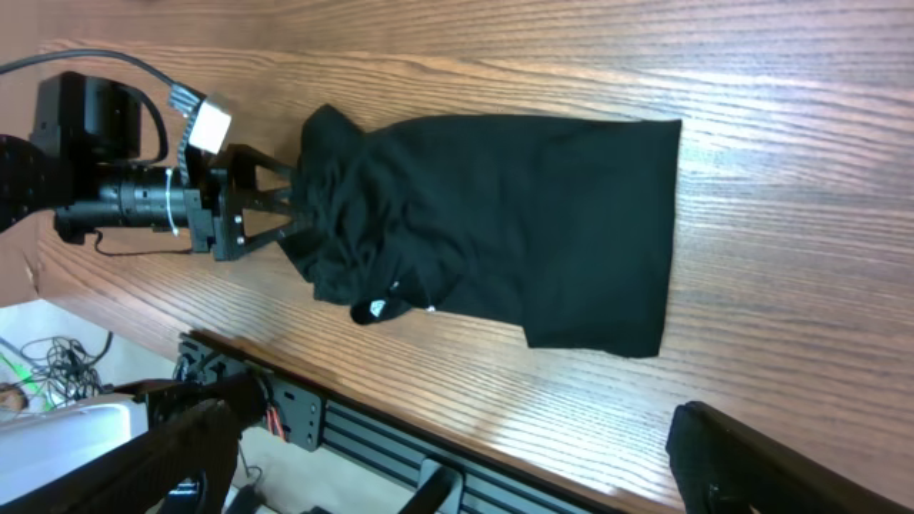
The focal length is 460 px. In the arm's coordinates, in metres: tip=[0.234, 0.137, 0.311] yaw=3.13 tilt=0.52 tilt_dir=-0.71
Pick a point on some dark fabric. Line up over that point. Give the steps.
Dark fabric: at (493, 216)
Where the gripper would land: (608, 264)
Offset right in the picture ≈ -0.098 m
Offset up in the picture ≈ 0.037 m
Picture right, in the arm's axes = (cos(yaw), sin(yaw)) = (cos(3.13), sin(3.13)) = (-1.000, 0.012)
Picture up, in the arm's axes = (-sin(yaw), cos(yaw)) = (-0.012, -1.000)
Move = offset right * picture right + offset up * picture up = -0.098 * (-1.000, 0.012) + 0.037 * (-0.012, -1.000) = (0.098, -0.038) m
New position = tip + move = (0.234, 0.137) + (0.098, -0.038) = (0.332, 0.099) m
Distance to move = sqrt(0.098^2 + (-0.038)^2) = 0.105 m
Already lined up (within 0.02 m)? 0.105 >= 0.02, so no
